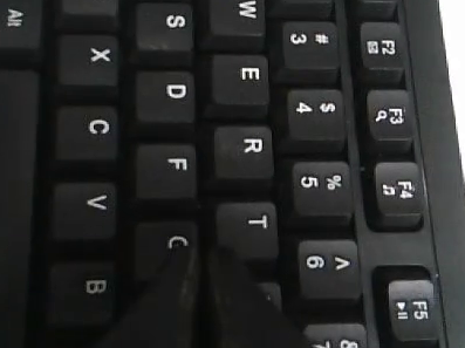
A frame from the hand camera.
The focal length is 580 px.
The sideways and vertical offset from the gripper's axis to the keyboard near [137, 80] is 0.015 meters left and 0.041 meters up.
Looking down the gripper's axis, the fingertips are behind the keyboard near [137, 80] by 0.042 meters.
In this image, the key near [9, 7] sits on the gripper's left.
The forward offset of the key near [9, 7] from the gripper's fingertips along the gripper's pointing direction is 0.051 meters.
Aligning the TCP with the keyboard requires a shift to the left.
